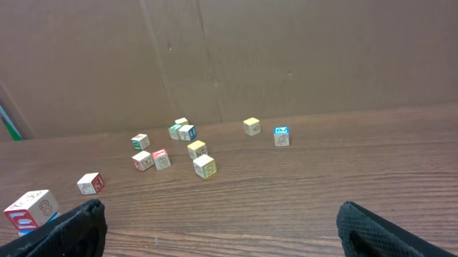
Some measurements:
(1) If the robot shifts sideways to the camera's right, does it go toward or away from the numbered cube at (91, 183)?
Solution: away from
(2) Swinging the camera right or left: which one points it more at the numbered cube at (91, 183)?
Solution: left
